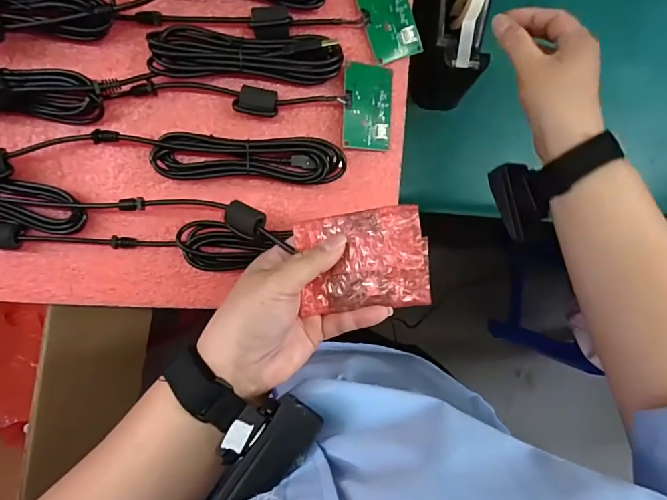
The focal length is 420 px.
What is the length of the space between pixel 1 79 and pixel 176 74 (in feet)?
0.42

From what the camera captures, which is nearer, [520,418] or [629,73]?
[629,73]

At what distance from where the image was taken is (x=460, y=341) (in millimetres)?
1349

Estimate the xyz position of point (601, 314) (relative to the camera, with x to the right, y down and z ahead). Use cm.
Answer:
(20.5, 4.9, 32.4)

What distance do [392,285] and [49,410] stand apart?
575 mm

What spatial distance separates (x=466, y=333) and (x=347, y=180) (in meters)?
1.10

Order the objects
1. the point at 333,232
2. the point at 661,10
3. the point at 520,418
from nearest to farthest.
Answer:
1. the point at 333,232
2. the point at 661,10
3. the point at 520,418

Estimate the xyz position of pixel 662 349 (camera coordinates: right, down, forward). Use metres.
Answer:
(0.227, 0.069, 0.293)

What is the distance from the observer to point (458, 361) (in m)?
1.36

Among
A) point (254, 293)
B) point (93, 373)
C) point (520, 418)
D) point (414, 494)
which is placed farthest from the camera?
point (520, 418)

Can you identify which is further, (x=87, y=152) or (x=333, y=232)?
(x=87, y=152)

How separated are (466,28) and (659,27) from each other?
0.28 meters

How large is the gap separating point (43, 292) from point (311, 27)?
0.32m

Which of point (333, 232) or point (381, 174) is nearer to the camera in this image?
point (333, 232)

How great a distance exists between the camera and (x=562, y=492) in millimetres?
185

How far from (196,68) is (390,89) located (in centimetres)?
16.1

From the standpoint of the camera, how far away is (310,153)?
0.36 metres

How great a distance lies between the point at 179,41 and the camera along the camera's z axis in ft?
1.09

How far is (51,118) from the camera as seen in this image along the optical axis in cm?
34.3

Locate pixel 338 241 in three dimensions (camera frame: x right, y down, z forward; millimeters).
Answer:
(4, -6, 302)

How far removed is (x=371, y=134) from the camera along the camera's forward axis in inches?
14.30

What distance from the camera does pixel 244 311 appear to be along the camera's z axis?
0.27m

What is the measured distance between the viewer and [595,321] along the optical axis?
329 millimetres
